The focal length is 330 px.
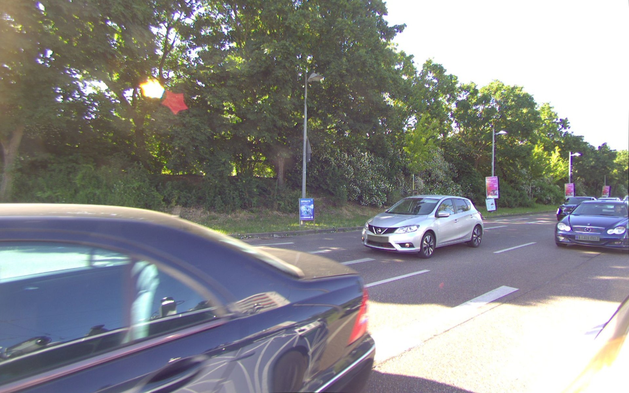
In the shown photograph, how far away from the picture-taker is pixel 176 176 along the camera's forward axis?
16284mm

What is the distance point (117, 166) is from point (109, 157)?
2040mm

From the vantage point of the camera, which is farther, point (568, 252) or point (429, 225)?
point (568, 252)

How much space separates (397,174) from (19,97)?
19.9m

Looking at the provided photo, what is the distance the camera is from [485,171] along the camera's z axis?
34.1 meters

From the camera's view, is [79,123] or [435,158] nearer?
[79,123]

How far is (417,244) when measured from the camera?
301 inches

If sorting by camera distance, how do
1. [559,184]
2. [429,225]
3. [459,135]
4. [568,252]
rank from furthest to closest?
[559,184] → [459,135] → [568,252] → [429,225]

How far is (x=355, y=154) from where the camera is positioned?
2325 centimetres

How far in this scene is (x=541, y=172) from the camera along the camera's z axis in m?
36.0

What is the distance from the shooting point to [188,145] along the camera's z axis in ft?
39.3

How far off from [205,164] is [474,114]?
25.0 m

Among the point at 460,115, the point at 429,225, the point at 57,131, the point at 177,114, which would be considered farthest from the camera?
the point at 460,115

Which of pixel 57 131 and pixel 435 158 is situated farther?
pixel 435 158

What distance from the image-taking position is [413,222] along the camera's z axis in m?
7.85

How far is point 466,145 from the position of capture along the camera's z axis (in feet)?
107

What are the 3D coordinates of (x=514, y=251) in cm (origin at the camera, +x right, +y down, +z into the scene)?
(540, 150, 859)

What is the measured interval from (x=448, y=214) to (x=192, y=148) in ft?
29.5

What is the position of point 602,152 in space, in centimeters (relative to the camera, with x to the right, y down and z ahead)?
(4227, -563, 4703)

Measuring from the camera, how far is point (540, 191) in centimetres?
4002

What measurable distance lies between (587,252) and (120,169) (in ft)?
55.3

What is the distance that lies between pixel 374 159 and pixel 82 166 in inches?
698

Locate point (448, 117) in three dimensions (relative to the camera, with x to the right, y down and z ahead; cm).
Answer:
(1269, -666, 2989)
